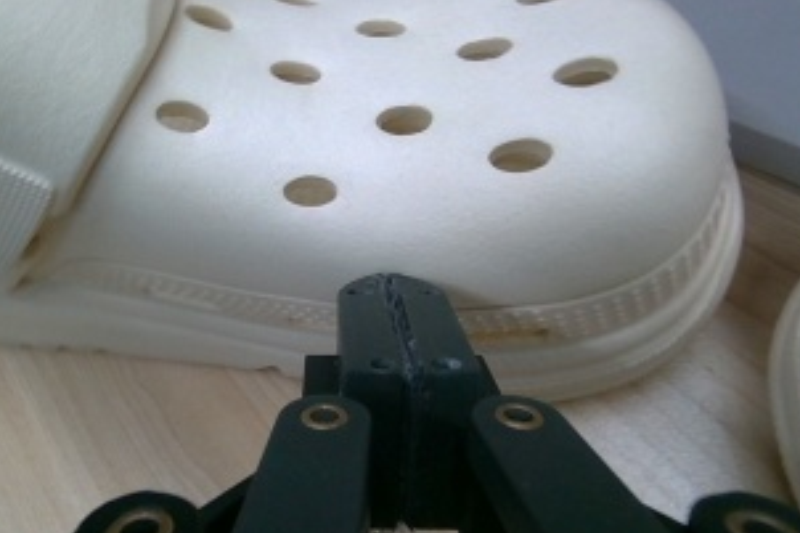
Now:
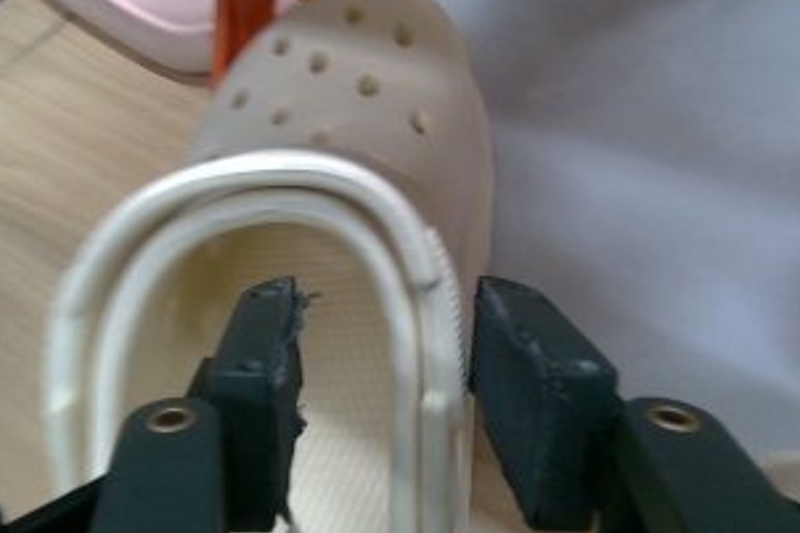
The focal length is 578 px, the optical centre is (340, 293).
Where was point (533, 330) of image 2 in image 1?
on the gripper
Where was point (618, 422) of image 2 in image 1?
on the gripper
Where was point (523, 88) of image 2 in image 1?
out of view
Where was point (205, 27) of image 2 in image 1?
out of view
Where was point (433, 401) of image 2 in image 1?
moved
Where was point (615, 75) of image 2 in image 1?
out of view
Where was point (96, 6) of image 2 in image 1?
out of view
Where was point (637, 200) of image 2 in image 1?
out of view
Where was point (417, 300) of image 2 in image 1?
moved
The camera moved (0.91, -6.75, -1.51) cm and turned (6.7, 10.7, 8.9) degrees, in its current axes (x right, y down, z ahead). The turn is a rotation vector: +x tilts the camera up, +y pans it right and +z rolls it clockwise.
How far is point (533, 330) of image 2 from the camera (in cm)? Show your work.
Same point in image 1: it moves with the camera, so can't triangulate
Estimated depth ≈ 8.2 cm
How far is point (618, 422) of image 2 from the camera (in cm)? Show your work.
Same point in image 1: it moves with the camera, so can't triangulate
Estimated depth ≈ 7.0 cm
